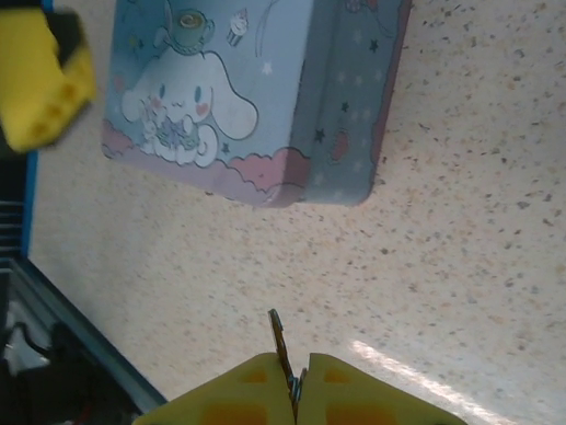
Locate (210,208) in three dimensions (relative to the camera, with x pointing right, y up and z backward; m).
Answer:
(-0.055, 0.003, -0.329)

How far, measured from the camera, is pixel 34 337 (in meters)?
0.603

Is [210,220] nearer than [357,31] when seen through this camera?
No

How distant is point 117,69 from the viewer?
0.277 metres

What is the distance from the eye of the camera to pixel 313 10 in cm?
16.7

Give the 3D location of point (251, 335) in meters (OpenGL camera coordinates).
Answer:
(-0.022, -0.085, -0.296)

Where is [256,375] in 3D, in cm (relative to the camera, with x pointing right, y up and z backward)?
(-0.5, -3.1, -8.0)

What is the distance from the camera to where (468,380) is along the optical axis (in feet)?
0.639

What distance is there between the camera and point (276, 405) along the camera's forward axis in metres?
0.068

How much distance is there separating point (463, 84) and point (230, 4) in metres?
0.115

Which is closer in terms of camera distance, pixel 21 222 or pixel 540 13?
pixel 540 13

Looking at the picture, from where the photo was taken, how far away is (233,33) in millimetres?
197

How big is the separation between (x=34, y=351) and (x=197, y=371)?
330 mm

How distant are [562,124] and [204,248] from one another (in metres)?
0.247

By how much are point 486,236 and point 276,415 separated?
15.7 centimetres

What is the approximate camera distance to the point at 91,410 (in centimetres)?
44.7

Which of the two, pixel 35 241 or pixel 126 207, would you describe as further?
pixel 35 241

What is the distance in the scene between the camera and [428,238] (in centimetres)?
21.0

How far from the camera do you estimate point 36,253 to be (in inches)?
23.84

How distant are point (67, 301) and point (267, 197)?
1.478 feet

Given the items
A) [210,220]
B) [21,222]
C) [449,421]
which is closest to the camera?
[449,421]

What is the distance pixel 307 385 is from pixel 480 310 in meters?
0.146

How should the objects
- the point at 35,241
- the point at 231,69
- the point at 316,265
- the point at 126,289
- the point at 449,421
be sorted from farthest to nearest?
the point at 35,241
the point at 126,289
the point at 316,265
the point at 231,69
the point at 449,421
